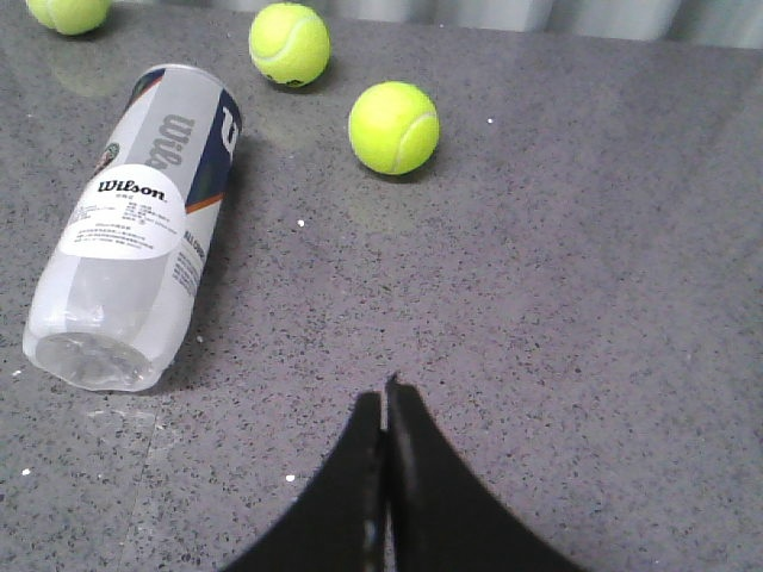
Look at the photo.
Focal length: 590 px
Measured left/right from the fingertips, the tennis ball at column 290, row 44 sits 7.6 cm left.
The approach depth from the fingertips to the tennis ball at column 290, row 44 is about 40.8 cm.
